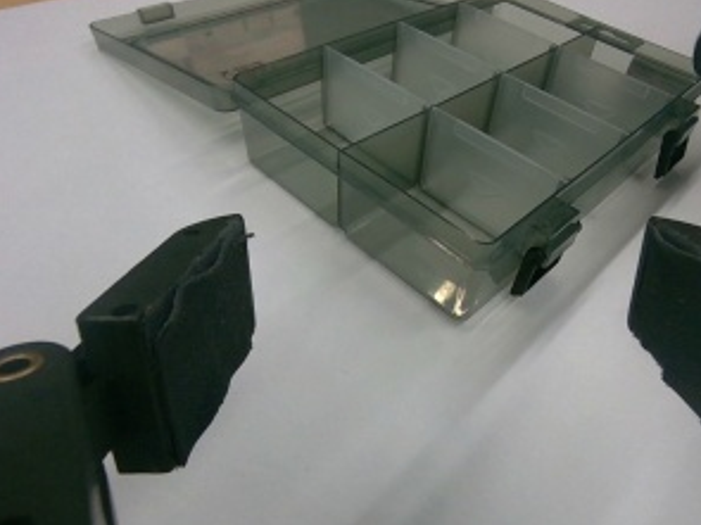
Prompt: What's the distance to the spot at (516, 138) from the camera position? In centimetres, please. Roughly is fine. Digits only.
Response: 23

Prompt: need distance the spot at (419, 48) to the spot at (17, 291)
In centimetres, please. Roughly is fine. Digits only.
Response: 20

Prompt: Camera distance of the spot at (514, 212)? In centimetres, please. Roughly is fine. Digits only.
Response: 20

Prompt: Estimate, in the real 3D scene, the distance from the spot at (381, 43) to the spot at (514, 212). In centimetres, please. Roughly is fine. Digits only.
Response: 12

Prompt: is the camera less than 10 centimeters away from the spot at (17, 291)
Response: No.

Prompt: How far from the spot at (516, 138) is the spot at (678, 288)? In centimetres, please. Roughly is fine. Digits only.
Response: 17

Prompt: Need depth of the spot at (678, 288) from the camera. In centimetres, please. Roughly is fine. Digits only.
Response: 8

Prompt: Guess how far the spot at (419, 48) is from the lens. In centimetres, please. Roughly is fine. Digits only.
Response: 26

